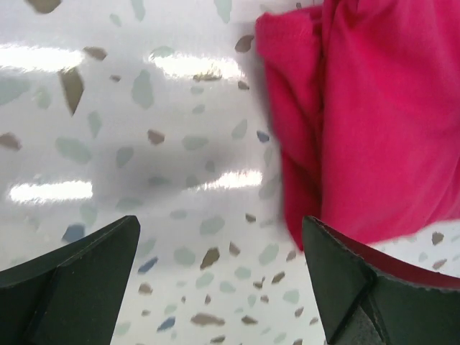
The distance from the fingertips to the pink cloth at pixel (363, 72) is 121 millimetres.
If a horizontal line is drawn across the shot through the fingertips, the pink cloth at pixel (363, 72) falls above it.
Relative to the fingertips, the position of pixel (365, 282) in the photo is lower.
